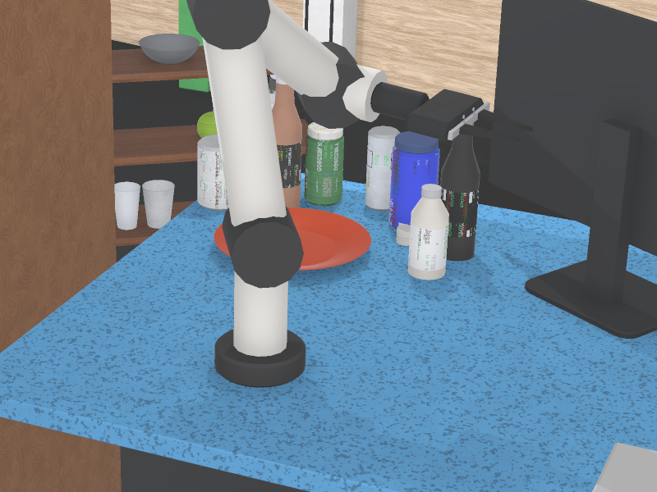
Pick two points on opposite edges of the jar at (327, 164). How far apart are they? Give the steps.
True span ≈ 6.1 cm
Endpoints: (306, 164), (343, 165)
Apparent span = √((343 − 306)² + (165 − 164)²) = 37 px
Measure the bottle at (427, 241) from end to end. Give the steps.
True span ≈ 14.7 cm
Endpoints: (426, 279), (431, 183)
Apparent span = √((431 − 426)² + (279 − 183)²) = 96 px
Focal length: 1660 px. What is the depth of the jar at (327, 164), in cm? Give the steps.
Distance from the camera = focal length × true span ÷ apparent span = 1660 × 6.1 ÷ 37 = 273.7 cm
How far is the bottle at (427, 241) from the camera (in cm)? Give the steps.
Distance from the camera = focal length × true span ÷ apparent span = 1660 × 14.7 ÷ 96 = 254.2 cm
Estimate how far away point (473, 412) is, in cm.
214.8
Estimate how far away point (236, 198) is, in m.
2.11
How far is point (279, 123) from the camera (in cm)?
269.3
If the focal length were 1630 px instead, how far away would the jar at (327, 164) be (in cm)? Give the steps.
Distance from the camera = focal length × true span ÷ apparent span = 1630 × 6.1 ÷ 37 = 268.7 cm
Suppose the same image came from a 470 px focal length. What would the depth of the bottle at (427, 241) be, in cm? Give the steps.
Distance from the camera = focal length × true span ÷ apparent span = 470 × 14.7 ÷ 96 = 72.0 cm
